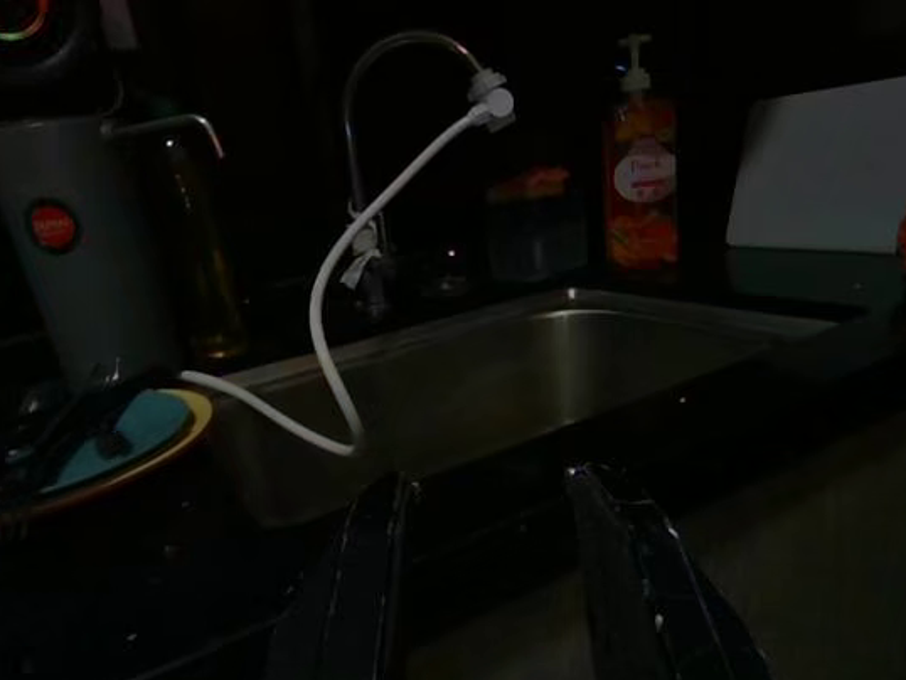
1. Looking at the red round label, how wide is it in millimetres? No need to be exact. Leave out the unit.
37
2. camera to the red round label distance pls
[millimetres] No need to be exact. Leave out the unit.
575
